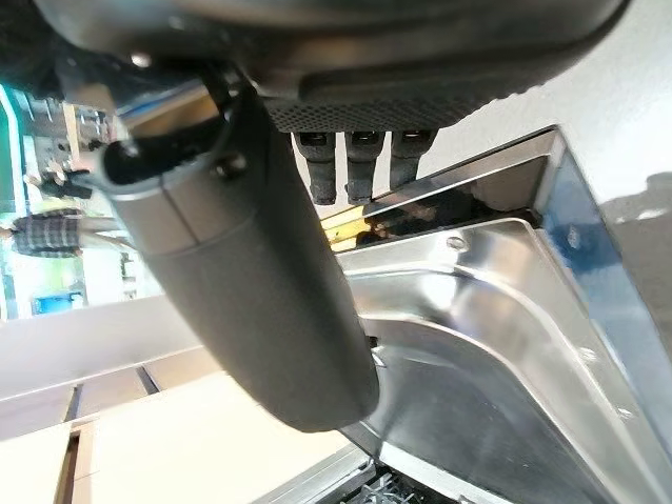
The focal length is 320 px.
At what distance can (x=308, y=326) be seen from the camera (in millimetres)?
70

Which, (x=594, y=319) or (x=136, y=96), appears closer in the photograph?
(x=136, y=96)

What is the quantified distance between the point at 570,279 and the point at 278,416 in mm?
107

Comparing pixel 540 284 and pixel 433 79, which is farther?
pixel 540 284

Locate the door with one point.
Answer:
(473, 346)

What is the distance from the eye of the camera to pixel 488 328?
0.425 ft

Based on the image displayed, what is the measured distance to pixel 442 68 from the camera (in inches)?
2.42

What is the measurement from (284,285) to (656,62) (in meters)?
0.300

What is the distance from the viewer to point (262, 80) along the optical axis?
0.205 ft

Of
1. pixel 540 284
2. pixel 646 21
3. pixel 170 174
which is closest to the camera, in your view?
pixel 170 174

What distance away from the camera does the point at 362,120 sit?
83 mm

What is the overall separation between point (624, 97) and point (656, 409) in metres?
0.219

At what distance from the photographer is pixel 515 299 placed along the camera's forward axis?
0.115 metres

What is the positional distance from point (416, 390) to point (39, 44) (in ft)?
0.674

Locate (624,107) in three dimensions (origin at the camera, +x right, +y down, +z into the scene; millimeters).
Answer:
(209, -105, 234)

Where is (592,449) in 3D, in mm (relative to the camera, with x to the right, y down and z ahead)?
(119, 92, 144)

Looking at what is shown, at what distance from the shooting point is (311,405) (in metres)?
0.088

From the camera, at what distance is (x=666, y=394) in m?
0.133
